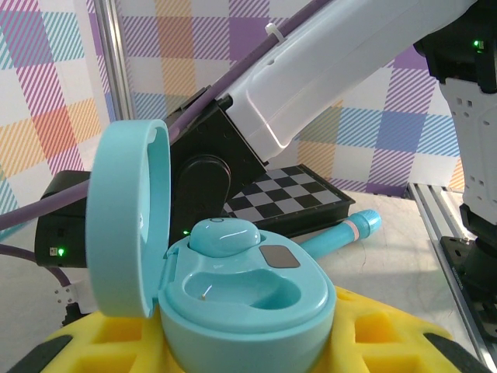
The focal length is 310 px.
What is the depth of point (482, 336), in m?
0.365
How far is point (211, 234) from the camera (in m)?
0.083
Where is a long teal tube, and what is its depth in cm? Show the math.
Location: (346, 233)
Edges: (337, 224), (347, 243)
Size in pixels = sqrt((347 - 337)^2 + (243 - 224)^2) = 21 px
True size: about 3.4 cm
Distance from the camera = focal length * true size / size in pixels = 310 * 3.4 / 21 = 50.2 cm
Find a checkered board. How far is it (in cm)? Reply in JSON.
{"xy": [291, 193], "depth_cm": 58.2}
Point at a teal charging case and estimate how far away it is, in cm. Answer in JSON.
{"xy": [248, 308], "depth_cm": 5.5}
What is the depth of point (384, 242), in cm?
52.0
